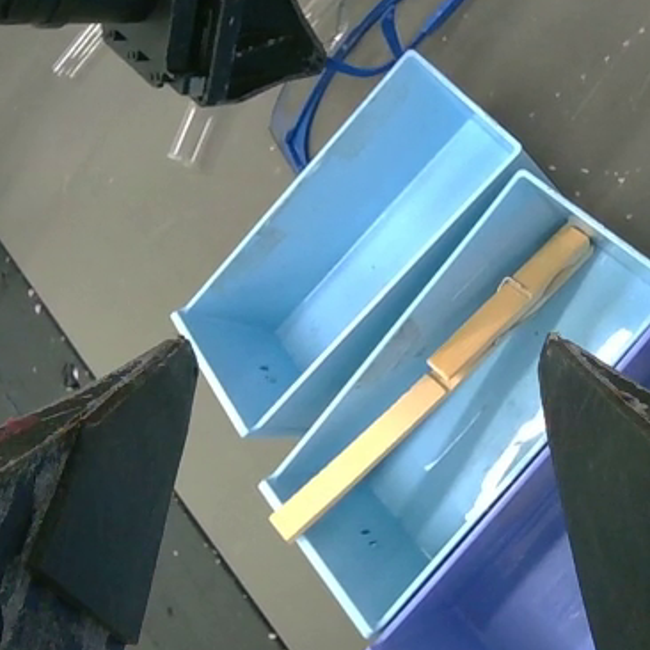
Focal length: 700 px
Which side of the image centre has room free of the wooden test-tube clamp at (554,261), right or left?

Left.

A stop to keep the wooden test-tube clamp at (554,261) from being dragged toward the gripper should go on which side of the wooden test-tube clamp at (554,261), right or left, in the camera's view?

Left.

